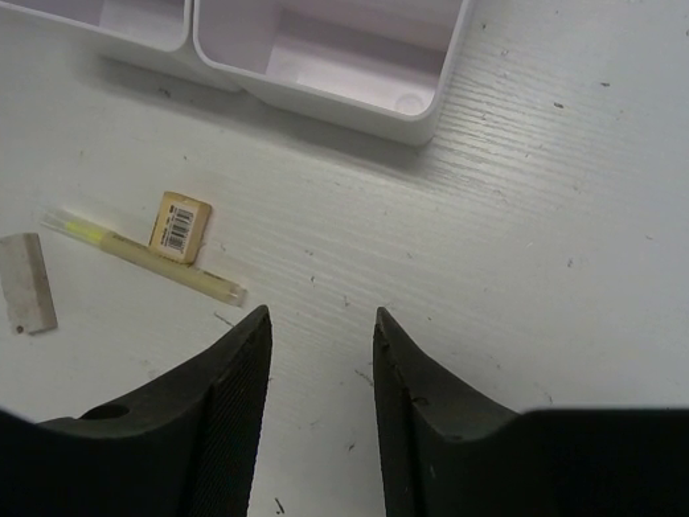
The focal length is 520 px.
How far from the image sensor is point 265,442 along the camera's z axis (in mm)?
274

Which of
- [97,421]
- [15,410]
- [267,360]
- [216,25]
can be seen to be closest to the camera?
[97,421]

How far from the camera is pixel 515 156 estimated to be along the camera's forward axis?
24.5cm

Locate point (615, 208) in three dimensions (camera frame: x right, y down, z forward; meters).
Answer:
(0.126, -0.023, 0.239)

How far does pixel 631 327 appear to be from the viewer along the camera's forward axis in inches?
9.49

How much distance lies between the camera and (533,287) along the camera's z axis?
247 mm

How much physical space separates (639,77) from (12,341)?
0.357 m

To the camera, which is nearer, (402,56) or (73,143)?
(402,56)

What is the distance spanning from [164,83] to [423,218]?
15.3 centimetres

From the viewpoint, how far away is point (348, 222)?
0.260 meters

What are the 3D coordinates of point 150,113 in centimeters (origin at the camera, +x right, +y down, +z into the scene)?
(-10.4, -7.7, 27.5)

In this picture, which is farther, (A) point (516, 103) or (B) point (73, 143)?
(B) point (73, 143)

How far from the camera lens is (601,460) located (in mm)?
32

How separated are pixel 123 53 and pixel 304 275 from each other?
13.5 cm

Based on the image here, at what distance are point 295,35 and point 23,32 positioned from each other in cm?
15.7

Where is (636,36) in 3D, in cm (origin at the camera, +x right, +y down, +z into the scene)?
(13.3, -10.1, 23.4)

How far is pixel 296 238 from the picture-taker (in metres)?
0.265

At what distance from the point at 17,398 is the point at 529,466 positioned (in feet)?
1.111

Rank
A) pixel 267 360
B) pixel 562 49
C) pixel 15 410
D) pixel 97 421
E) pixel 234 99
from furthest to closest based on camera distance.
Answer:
1. pixel 15 410
2. pixel 234 99
3. pixel 562 49
4. pixel 267 360
5. pixel 97 421

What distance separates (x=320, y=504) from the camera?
0.271 m

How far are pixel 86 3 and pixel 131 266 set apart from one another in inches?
5.39

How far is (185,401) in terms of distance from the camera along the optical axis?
0.081m

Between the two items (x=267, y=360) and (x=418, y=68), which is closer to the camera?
(x=267, y=360)
